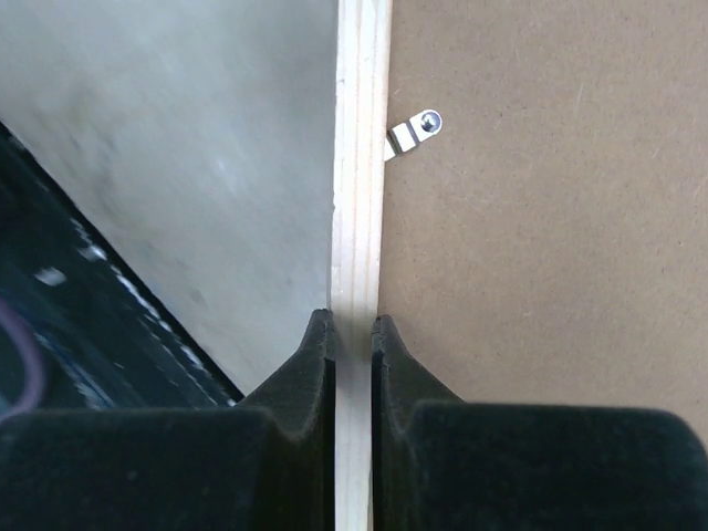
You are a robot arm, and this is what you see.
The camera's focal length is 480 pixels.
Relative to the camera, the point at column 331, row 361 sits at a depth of 10.1 centimeters.
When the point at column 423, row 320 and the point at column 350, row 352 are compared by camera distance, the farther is the point at column 423, row 320.
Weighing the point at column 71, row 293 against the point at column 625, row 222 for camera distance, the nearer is the point at column 625, row 222.
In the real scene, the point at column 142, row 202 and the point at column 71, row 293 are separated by 6.6 centimeters, point to point.
